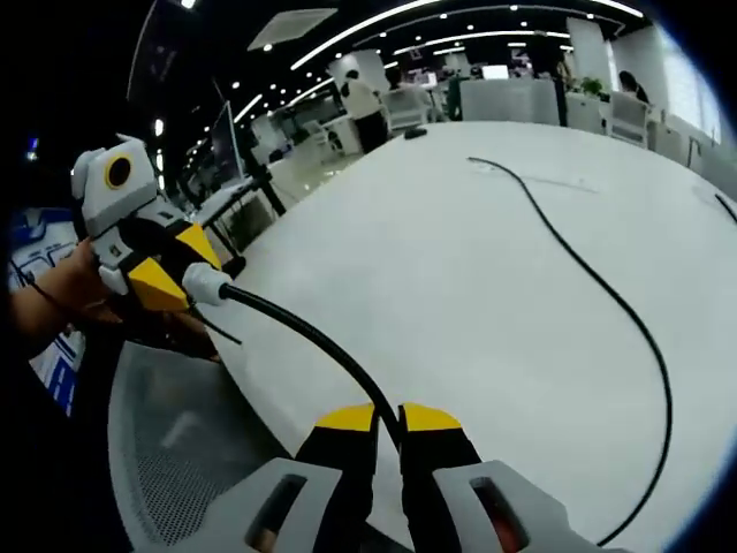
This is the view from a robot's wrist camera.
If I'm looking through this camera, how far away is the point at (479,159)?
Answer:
roughly 19.9 inches
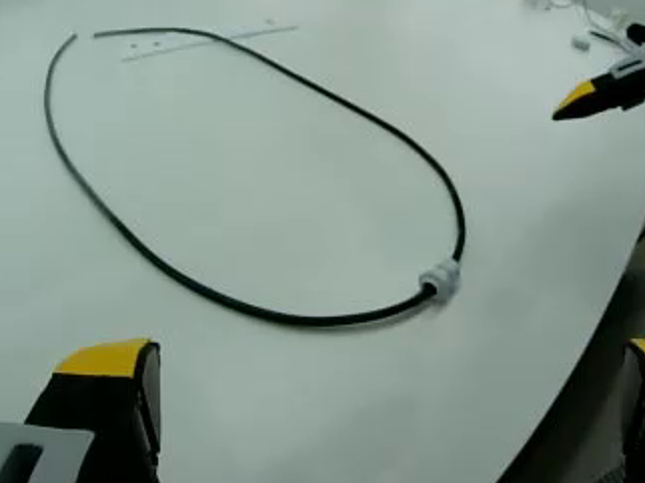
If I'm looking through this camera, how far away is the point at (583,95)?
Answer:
roughly 10.5 inches
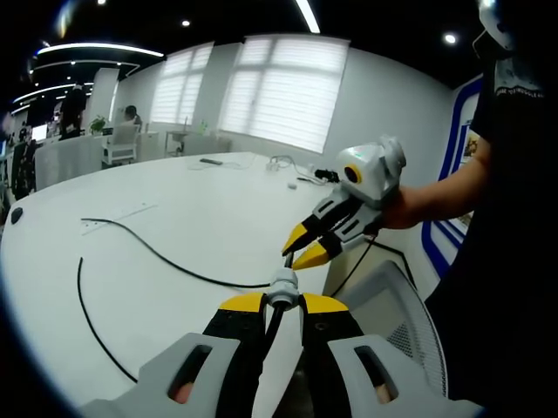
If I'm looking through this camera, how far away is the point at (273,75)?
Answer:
roughly 87.2 inches
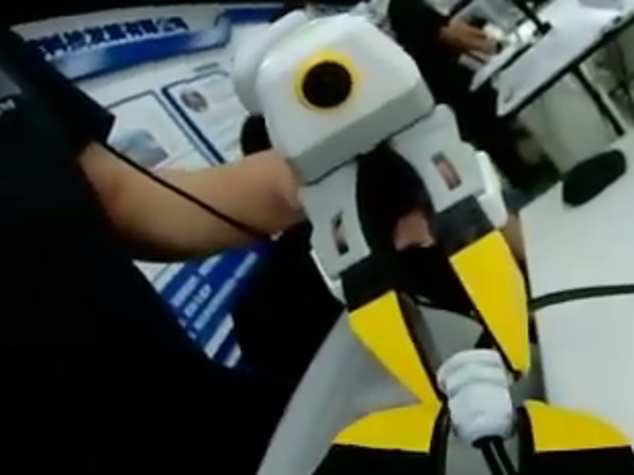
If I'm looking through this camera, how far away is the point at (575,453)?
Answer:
roughly 2.7 inches
